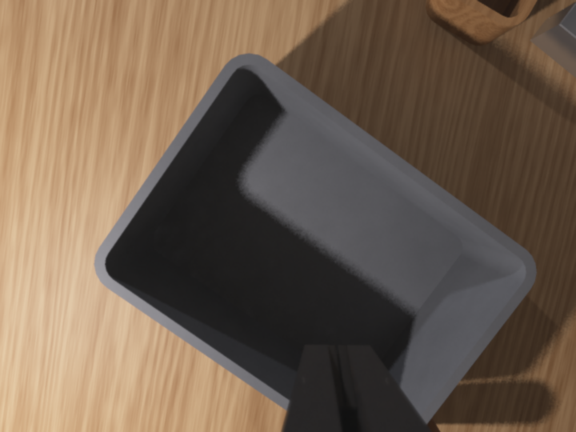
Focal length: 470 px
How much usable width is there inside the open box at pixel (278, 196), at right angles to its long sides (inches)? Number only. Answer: 5.7
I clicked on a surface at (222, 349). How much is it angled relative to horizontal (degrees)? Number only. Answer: 89
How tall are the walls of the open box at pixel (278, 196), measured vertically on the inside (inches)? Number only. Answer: 3.7
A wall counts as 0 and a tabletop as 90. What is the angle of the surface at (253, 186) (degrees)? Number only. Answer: 90
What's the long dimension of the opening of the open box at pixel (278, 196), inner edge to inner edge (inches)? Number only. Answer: 7.9
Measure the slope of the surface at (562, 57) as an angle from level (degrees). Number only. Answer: 90
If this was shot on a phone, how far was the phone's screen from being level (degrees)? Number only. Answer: 5
